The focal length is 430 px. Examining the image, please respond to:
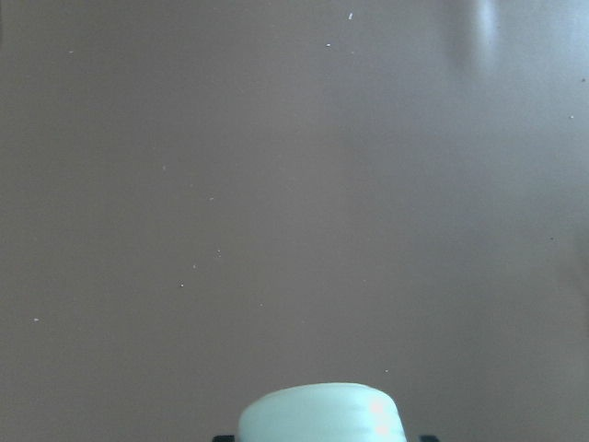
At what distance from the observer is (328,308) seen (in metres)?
0.417

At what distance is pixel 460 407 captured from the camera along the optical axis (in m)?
0.477

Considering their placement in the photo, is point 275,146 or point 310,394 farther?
point 275,146

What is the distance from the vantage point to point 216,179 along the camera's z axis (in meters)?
0.377

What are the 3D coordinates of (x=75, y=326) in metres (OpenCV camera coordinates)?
(-0.172, 0.080, 0.334)

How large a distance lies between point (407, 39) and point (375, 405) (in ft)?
1.358

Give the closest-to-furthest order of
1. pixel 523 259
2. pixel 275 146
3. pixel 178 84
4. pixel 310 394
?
pixel 310 394, pixel 178 84, pixel 275 146, pixel 523 259

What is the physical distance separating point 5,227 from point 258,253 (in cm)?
19.7

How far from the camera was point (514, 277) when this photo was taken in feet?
1.671

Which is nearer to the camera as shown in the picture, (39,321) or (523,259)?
(39,321)

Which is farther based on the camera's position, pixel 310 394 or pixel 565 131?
pixel 565 131

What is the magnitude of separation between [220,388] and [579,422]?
1.581 ft

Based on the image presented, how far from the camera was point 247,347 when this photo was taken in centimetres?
38.6

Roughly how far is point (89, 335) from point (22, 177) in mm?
132

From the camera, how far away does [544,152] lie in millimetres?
529

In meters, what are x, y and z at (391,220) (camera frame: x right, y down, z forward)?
(0.100, -0.003, 0.445)

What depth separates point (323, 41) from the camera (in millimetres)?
417

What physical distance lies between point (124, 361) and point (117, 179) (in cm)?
14.8

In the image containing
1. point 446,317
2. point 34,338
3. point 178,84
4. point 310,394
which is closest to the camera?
point 310,394

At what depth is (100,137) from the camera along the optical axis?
343 mm

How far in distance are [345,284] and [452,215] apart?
15.1cm

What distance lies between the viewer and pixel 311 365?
1.343 feet

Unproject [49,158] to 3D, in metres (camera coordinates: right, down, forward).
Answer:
(-0.189, -0.050, 0.329)
